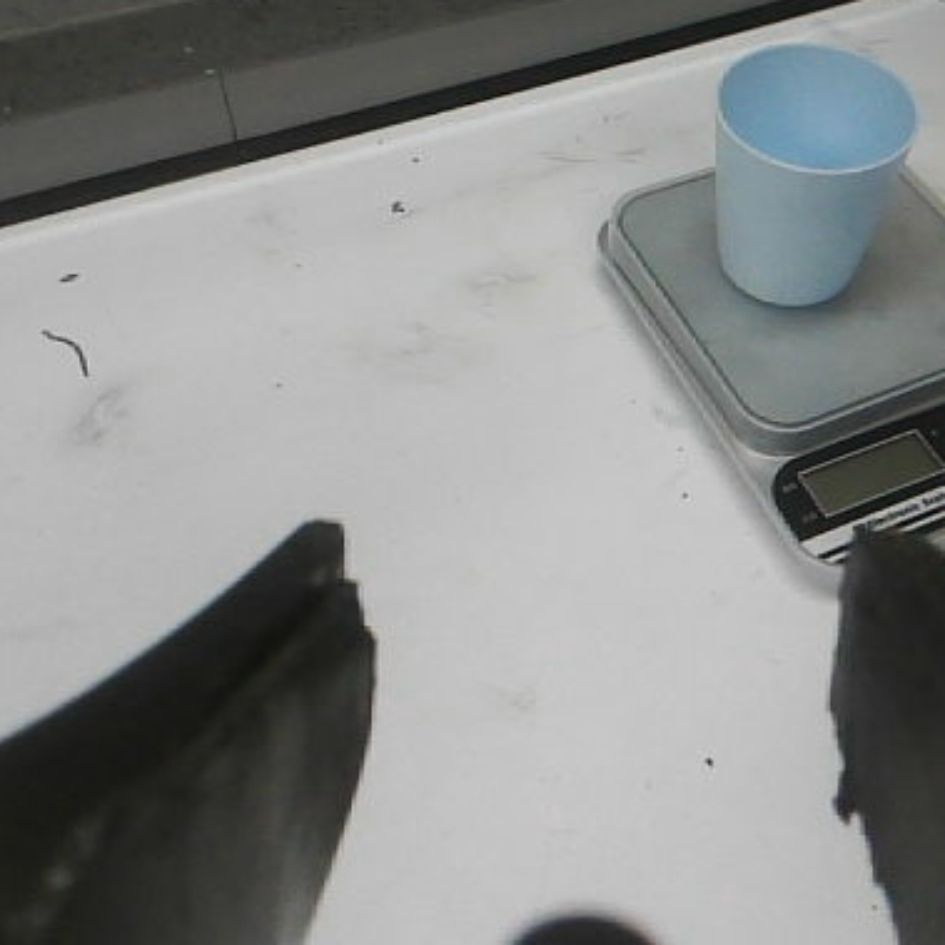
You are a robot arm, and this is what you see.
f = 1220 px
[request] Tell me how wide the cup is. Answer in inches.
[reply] 2.6
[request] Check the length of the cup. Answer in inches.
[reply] 3.9
